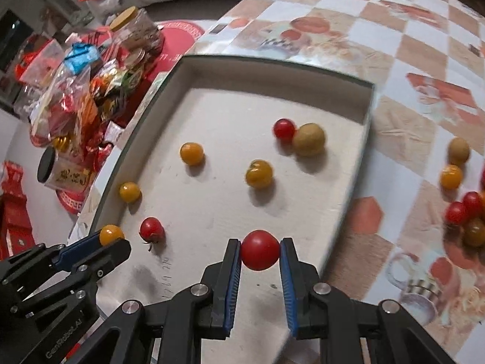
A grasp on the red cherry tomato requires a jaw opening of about 2.0 centimetres.
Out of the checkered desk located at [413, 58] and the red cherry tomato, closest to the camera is the red cherry tomato.
